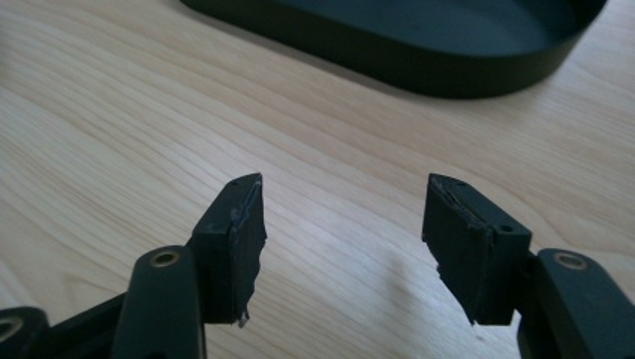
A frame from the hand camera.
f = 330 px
So is the surface at (324, 60) further from the camera than 0.4 m, would you say?
no

Which is closer: the surface at (405, 24), the surface at (569, 181)?
the surface at (569, 181)

Depth of the surface at (566, 118) from the viewer? No need to be exact.
0.16 m

depth of the surface at (211, 141)
No need to be exact.
0.17 m

Estimate the camera's range to the surface at (300, 148). No need to be exact.
0.17 m

